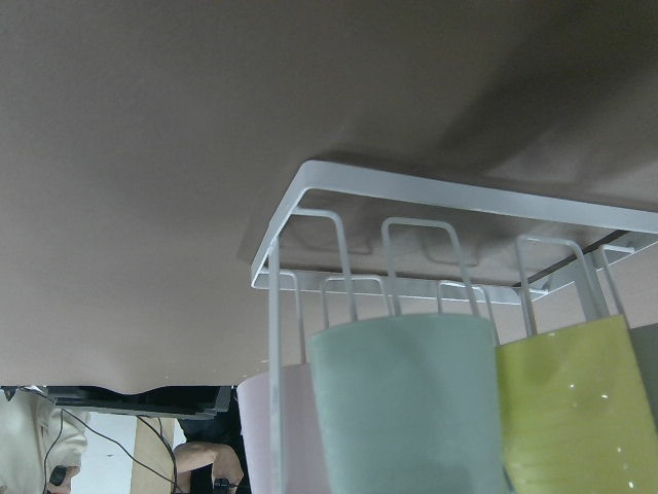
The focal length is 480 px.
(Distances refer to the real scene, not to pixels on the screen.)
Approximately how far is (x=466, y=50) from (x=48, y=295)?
0.333m

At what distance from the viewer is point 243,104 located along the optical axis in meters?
0.182

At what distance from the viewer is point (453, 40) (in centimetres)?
16.0

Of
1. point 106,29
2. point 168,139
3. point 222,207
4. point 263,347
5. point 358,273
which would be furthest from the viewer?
point 263,347

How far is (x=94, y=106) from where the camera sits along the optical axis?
0.179 m

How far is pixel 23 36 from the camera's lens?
14.9cm

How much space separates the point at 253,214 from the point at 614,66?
0.176 metres

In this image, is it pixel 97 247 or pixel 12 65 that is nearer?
pixel 12 65

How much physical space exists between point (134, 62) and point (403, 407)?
0.146 m

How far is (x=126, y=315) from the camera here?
1.326 feet

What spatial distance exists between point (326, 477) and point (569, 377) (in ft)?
0.402

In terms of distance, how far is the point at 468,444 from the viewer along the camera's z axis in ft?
0.519

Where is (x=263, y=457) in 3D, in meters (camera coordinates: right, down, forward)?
(-0.034, 0.106, 0.245)

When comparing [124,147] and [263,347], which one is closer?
[124,147]

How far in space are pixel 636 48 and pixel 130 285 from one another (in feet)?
1.057

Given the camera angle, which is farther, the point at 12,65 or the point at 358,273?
the point at 358,273

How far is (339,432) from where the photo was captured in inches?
6.69

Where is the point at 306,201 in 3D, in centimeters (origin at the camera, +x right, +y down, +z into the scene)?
(-1.2, -2.5, 24.9)

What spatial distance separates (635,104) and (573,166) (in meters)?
0.044

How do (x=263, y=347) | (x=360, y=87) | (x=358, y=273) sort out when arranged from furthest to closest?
(x=263, y=347)
(x=358, y=273)
(x=360, y=87)

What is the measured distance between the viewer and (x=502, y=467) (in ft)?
0.559

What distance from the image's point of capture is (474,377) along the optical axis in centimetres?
16.6

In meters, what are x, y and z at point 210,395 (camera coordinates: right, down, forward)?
(-0.192, 0.235, 0.771)
